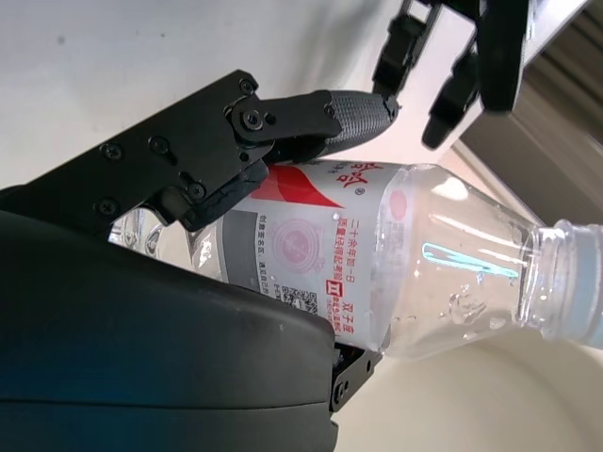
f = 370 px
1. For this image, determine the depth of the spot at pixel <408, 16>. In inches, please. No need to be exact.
10 inches
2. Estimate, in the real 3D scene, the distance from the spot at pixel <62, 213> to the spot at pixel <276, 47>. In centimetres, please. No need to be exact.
20 centimetres
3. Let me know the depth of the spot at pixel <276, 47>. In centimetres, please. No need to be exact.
23 centimetres
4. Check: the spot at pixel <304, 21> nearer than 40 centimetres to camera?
yes
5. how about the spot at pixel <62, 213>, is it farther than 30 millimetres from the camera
yes
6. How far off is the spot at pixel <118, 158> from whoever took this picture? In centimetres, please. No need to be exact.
7 centimetres
